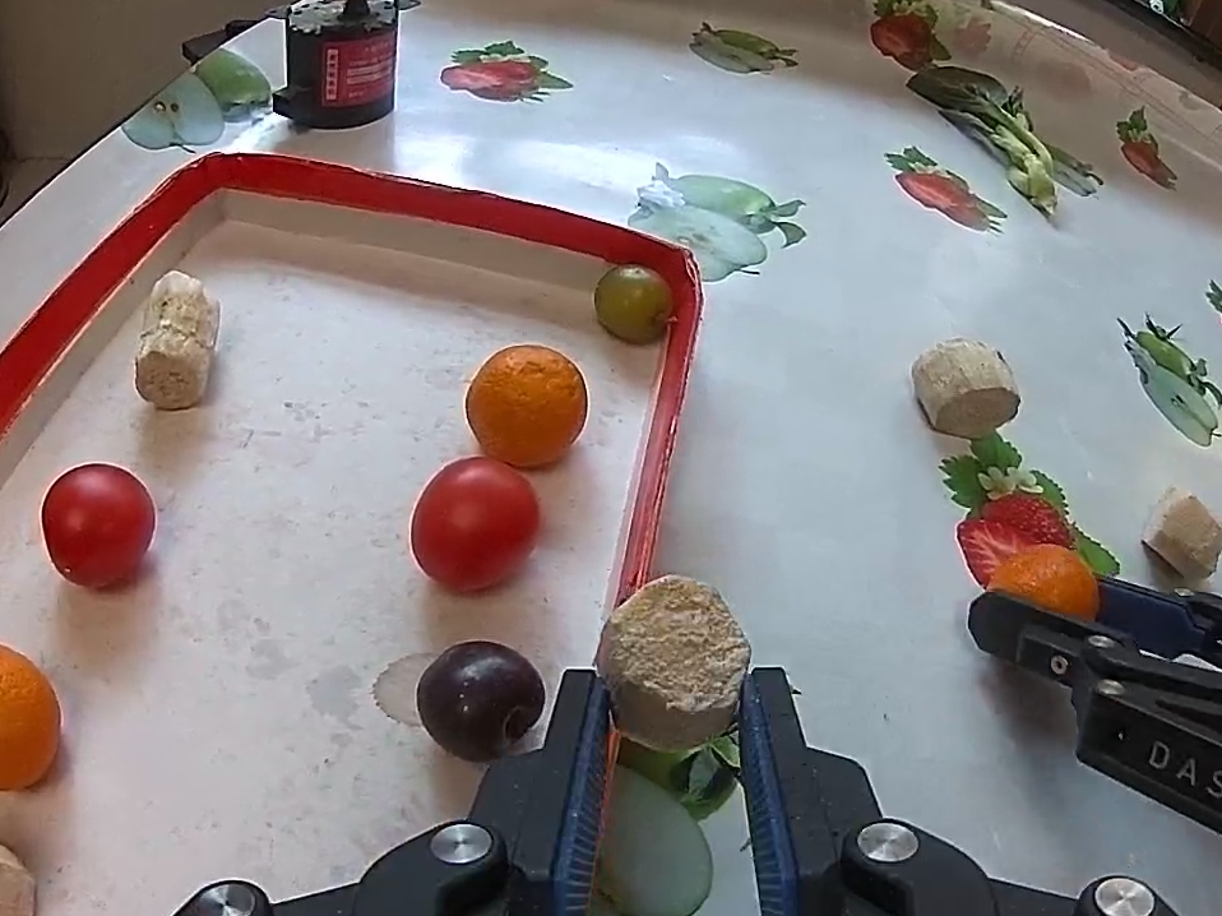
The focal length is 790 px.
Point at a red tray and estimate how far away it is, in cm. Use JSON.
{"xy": [226, 171], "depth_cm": 25.7}
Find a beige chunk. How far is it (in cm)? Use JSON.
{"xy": [675, 681], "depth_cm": 11.8}
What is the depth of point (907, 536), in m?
0.25
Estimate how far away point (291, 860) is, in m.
0.15
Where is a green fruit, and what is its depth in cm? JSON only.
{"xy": [634, 301], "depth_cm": 26.3}
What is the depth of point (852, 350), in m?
0.30
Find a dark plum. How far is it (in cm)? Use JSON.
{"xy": [481, 701], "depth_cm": 16.1}
